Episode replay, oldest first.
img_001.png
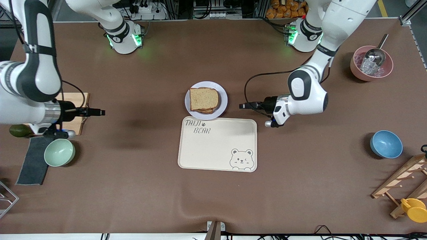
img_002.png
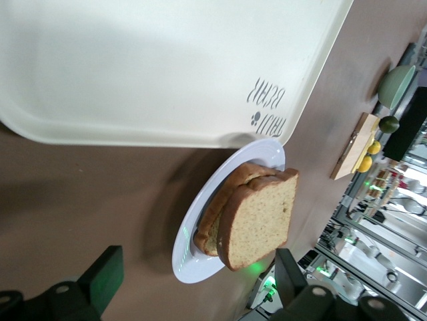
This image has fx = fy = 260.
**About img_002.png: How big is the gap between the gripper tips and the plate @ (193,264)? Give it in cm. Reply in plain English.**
Distance is 18.3 centimetres.

